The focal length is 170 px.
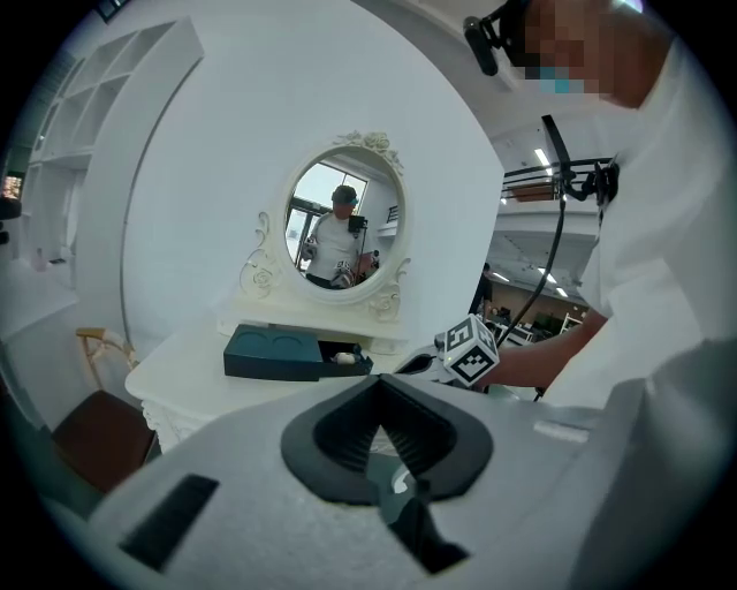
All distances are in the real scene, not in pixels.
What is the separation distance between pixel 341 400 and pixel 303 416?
0.021 meters

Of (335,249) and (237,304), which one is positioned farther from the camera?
(335,249)

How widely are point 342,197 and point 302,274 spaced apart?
1.199 feet

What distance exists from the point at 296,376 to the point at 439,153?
1167 millimetres

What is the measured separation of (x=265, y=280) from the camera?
1.978 ft

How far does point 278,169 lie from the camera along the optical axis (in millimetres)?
516

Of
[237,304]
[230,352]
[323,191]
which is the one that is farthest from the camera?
[323,191]

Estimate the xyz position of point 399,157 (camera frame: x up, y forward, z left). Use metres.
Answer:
(0.625, 0.669, -0.123)

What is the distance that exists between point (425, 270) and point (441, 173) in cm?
53.6

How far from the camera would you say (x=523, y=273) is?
4.630m

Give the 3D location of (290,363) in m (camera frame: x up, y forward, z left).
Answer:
(-0.185, 0.419, 0.215)

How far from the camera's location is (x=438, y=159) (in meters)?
0.748

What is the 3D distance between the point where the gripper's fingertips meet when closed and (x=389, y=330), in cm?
71.3

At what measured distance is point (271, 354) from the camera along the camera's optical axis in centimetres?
40.8

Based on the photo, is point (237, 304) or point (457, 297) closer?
point (237, 304)

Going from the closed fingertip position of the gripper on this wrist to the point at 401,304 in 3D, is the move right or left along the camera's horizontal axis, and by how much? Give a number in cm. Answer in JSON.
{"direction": "right", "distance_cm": 14.4}

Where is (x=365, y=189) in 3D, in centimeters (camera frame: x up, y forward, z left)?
(46.2, 70.0, 2.8)

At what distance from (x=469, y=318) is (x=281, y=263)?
2.073 feet

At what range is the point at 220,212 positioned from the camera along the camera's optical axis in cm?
48.2

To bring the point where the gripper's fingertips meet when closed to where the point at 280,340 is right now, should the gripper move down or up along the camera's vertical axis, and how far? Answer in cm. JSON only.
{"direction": "down", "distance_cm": 8.8}

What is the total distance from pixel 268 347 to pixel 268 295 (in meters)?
0.269

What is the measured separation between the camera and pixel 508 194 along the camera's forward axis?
312.4 centimetres

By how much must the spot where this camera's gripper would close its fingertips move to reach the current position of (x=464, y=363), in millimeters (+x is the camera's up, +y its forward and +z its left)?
(-47, 115, -126)

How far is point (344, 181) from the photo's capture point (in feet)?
2.152

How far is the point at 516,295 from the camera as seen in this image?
498.9cm

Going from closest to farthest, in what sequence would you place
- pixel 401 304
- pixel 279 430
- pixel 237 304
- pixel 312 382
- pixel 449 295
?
pixel 279 430
pixel 312 382
pixel 237 304
pixel 401 304
pixel 449 295

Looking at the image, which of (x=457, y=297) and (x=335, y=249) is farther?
(x=457, y=297)
